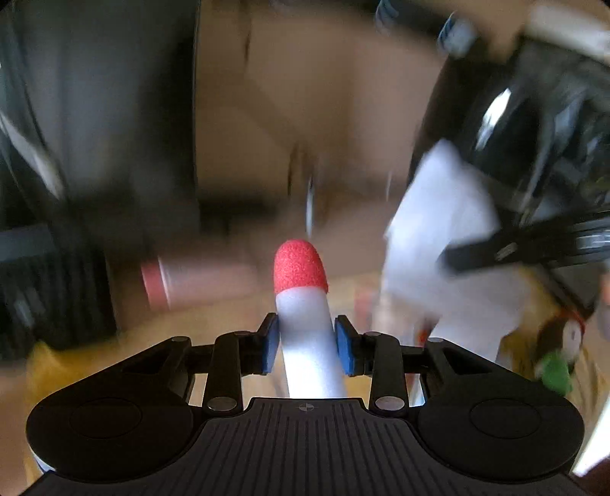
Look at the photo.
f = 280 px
the red-tipped foam rocket near <305, 305> depth estimate - 13.7 cm.
the spot at <525, 108> depth estimate - 22.8 cm.
the spot at <132, 100> depth estimate - 15.3 cm.
the spot at <256, 446> depth estimate - 4.6 cm.
